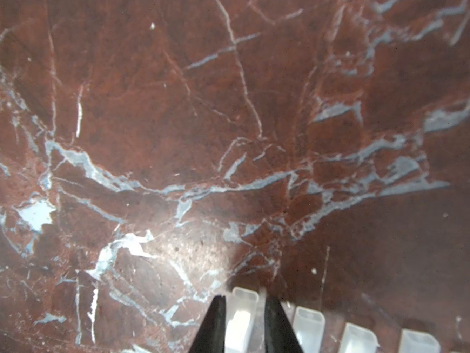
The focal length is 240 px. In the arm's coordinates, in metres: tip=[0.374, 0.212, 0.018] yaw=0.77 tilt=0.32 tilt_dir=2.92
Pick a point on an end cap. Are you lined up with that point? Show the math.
End cap: at (240, 319)
Spot straight below the gripper: (247, 293)
Error right in the image ≈ -0.003 m
Error up in the image ≈ -0.011 m
Image right, in the arm's axes = (cos(yaw), sin(yaw)) = (cos(0.77), sin(0.77)) = (0.718, 0.696)
Image up, in the arm's axes = (-sin(yaw), cos(yaw)) = (-0.696, 0.718)
Move = error right × image right + error up × image up = -0.003 × (0.718, 0.696) + (-0.011) × (-0.696, 0.718) = (0.006, -0.010) m
New position = tip + move = (0.374, 0.212) + (0.006, -0.010) = (0.380, 0.202) m
Distance to move = √(0.006² + (-0.010)²) = 0.012 m
Lined up (within 0.02 m)? 0.012 < 0.02, so yes
